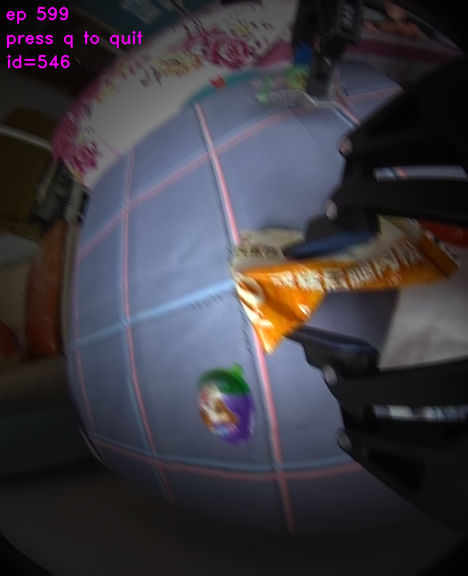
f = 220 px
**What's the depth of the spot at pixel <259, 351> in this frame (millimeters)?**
168

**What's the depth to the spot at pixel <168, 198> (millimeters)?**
242

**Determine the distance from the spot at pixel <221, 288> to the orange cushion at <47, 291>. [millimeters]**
917

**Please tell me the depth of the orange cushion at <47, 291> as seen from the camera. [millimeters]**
683

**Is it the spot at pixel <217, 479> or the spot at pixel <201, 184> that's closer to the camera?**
spot at pixel <217, 479>

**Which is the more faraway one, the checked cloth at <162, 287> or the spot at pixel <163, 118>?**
spot at pixel <163, 118>

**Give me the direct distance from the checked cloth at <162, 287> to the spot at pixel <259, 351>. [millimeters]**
121

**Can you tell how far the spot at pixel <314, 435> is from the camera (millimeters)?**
136

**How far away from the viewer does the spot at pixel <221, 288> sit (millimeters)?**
191

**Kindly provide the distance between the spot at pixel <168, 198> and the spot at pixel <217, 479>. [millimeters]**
318

